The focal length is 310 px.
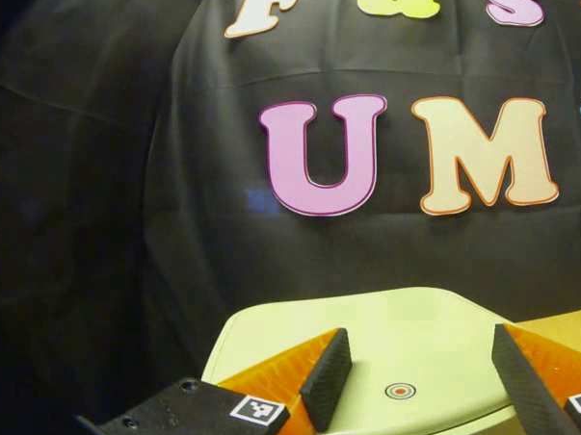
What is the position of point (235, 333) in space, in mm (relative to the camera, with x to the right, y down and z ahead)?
(-49, 97, 220)

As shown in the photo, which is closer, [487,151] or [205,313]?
[487,151]

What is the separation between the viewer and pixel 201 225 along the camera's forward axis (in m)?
0.774

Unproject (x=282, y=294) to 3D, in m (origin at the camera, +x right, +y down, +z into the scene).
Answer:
(-0.028, 0.204, 0.723)

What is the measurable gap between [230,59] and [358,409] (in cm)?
83.8

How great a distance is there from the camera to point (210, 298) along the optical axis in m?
0.789

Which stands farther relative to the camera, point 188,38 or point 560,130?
point 188,38

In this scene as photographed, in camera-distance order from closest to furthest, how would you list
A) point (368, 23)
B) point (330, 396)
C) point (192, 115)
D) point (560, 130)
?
point (330, 396), point (560, 130), point (368, 23), point (192, 115)

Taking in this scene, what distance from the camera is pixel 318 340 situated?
154mm

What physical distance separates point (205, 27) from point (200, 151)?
16.96 inches

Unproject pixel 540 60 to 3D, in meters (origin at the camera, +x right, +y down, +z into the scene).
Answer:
(0.558, -0.448, 0.468)

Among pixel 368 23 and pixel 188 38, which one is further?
pixel 188 38

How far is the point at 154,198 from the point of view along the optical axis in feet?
2.673

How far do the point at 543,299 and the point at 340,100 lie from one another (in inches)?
28.44

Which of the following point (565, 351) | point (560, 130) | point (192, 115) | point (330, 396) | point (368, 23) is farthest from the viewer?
point (192, 115)

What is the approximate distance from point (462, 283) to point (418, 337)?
513 mm

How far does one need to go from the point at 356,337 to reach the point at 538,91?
0.725 metres

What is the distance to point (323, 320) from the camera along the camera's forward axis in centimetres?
22.5

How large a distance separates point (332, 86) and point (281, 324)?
0.590 m

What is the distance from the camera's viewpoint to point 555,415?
0.154 ft

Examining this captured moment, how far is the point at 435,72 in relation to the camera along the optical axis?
559 mm

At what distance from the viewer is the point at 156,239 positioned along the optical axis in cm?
82.9

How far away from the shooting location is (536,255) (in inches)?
20.53
